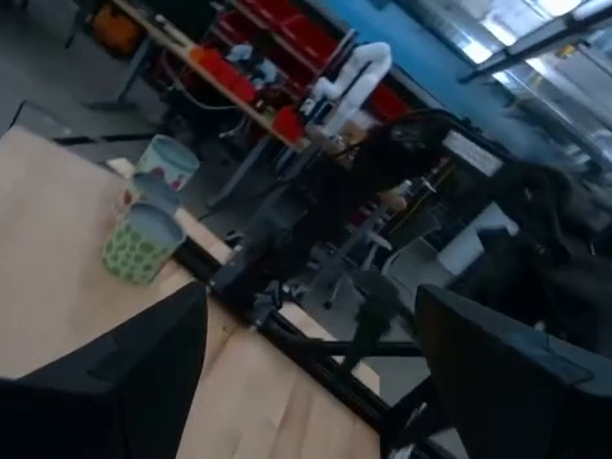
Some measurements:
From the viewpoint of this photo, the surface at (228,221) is 10.1 feet away.
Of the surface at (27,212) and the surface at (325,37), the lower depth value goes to the surface at (27,212).
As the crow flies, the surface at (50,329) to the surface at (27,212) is 0.5 feet.
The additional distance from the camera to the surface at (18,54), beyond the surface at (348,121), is 1.3 feet.
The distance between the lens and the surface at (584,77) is 13.7 feet.
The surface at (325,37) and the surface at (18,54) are 9.2 feet apart.
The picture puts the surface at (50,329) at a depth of 1.0 feet.
